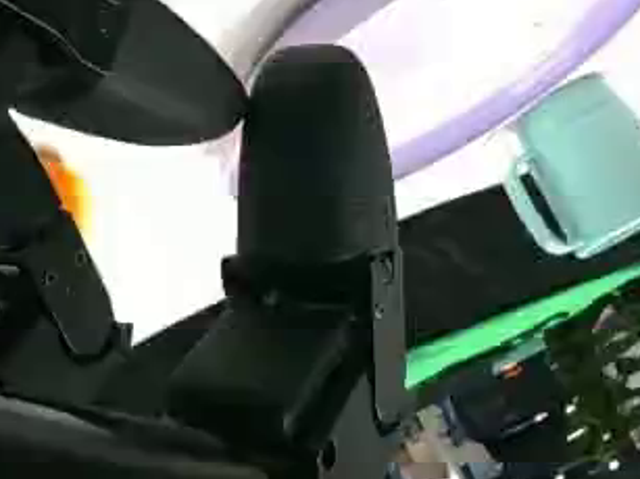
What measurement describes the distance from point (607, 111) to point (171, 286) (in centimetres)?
28.7

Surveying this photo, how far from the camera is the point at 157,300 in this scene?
512mm

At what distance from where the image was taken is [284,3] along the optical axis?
0.257m

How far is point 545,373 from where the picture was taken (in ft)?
13.324

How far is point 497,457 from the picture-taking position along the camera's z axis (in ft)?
14.319

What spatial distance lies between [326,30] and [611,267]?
87.8 cm

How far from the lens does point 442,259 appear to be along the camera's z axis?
38.80 inches

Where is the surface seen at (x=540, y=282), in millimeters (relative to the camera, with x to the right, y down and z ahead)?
(267, 53, 1003)

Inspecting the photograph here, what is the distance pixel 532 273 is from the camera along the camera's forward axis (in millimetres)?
1002

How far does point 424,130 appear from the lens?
15.98 inches

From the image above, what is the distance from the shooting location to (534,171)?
531 mm

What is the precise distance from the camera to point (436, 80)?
14.76 inches

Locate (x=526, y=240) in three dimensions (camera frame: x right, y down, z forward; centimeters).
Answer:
(25.0, 0.2, 100.8)

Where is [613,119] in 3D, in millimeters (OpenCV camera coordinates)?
(178, -73, 507)

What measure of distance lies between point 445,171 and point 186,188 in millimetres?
245
